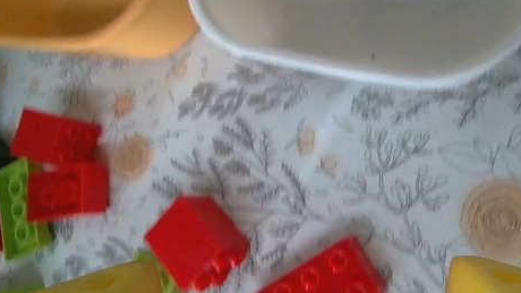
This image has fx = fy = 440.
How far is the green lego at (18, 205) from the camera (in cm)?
30.9
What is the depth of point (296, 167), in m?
0.25
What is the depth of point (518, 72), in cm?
21.4
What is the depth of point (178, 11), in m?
0.25
